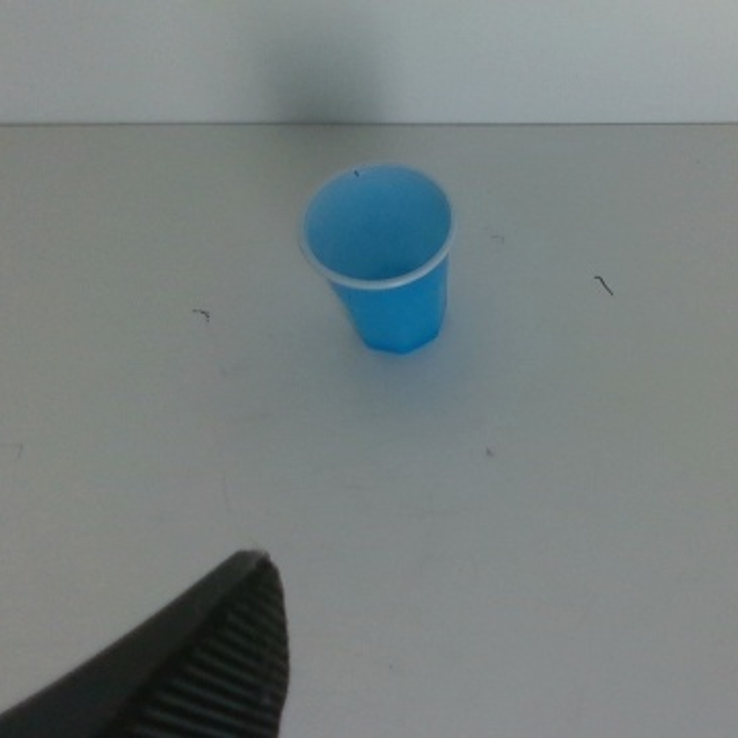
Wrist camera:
The along-axis distance from the fingertips to the cup works out to 351 mm.
The left-right offset of the cup with respect to the end effector is 77 mm to the left.
